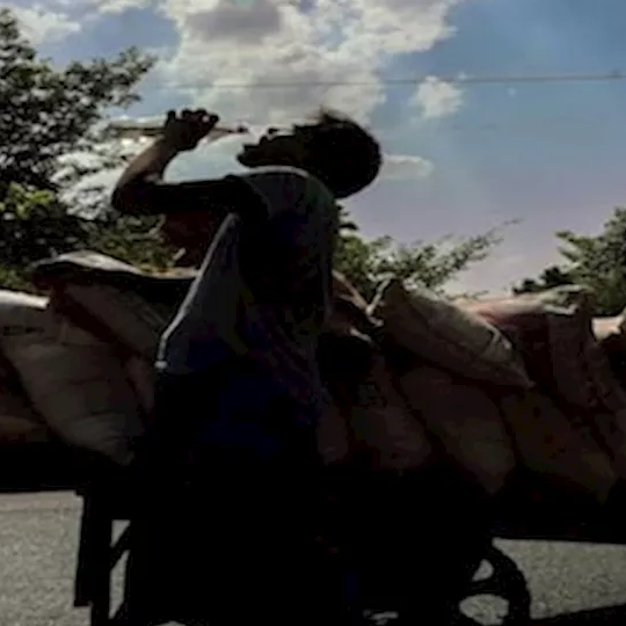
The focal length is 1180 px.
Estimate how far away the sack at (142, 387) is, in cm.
294.9
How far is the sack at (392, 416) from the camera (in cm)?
326.8
